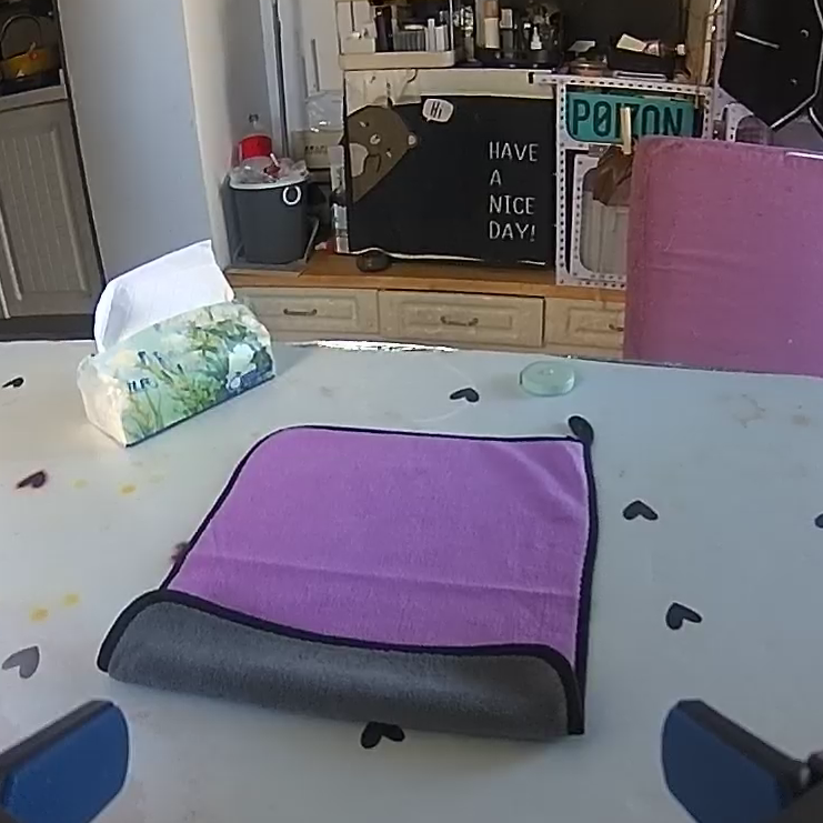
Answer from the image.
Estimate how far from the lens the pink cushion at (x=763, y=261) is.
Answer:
Around 1806 millimeters.
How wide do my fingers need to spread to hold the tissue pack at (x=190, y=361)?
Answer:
95 millimeters
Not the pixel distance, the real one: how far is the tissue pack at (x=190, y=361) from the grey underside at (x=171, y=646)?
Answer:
Roughly 331 millimeters.
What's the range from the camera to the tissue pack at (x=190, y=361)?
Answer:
It's roughly 739 millimeters from the lens.
